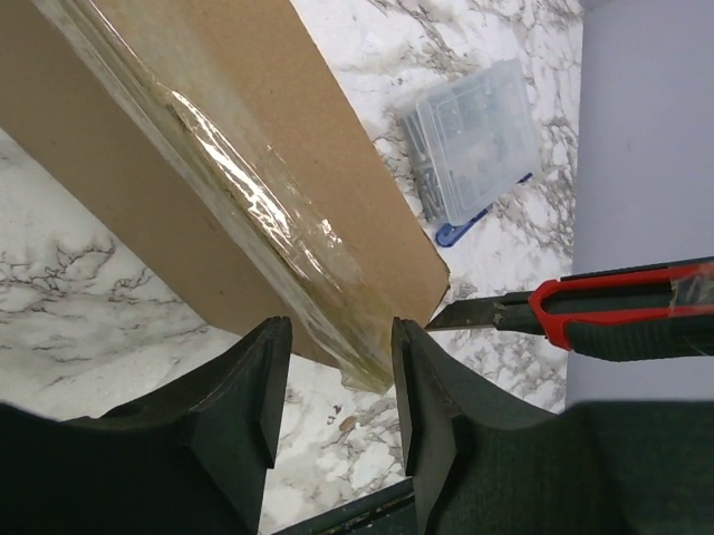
Point x=625, y=330 is how far from the camera in inches? Number only.
Answer: 5.3
what is distance of point x=420, y=157 to the camera
Report lengths in inches. Number only.
Answer: 17.2
Does point x=299, y=370 sit beyond the 30 inches mark from the camera? (Y/N)
Answer: N
What is the distance between the camera and point x=264, y=327 in inches? Number only.
Answer: 5.1
How far is point x=605, y=297 from point x=421, y=156 in inches? Number only.
Answer: 12.3
Point x=421, y=156 — depth in inches? Number only.
Answer: 17.2
I'm wondering how far point x=299, y=370 is from point x=625, y=330. Report lengths in inches. Number only.
Answer: 11.0
Distance from point x=264, y=327 to point x=394, y=473 in inches? Number only.
Answer: 15.1
